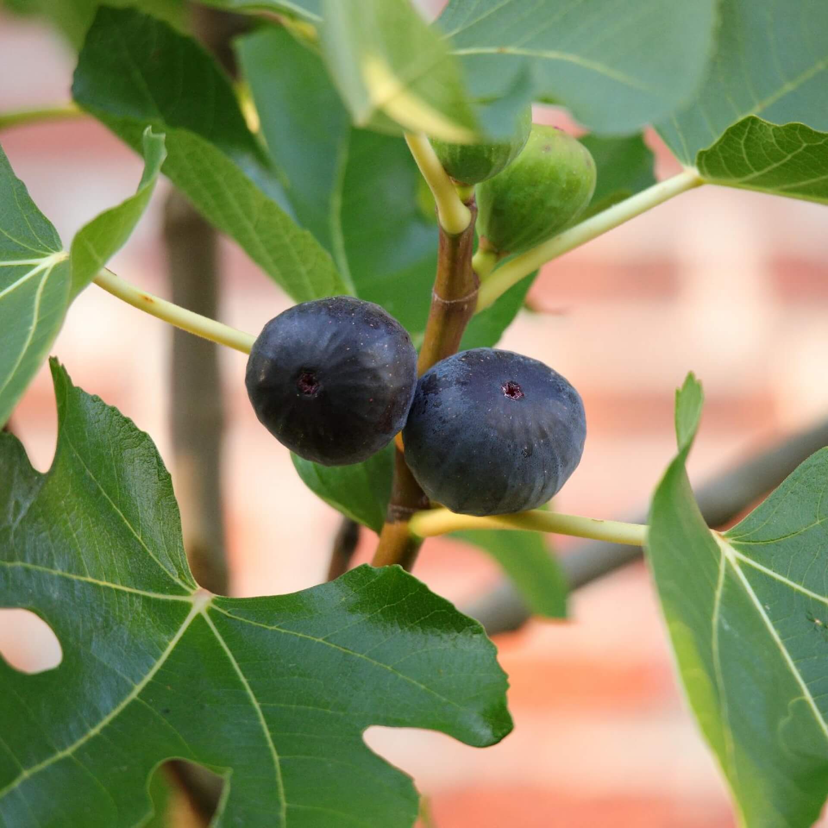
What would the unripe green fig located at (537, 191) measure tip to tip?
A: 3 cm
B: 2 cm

A

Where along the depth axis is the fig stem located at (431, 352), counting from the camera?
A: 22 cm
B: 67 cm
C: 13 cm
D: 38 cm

D

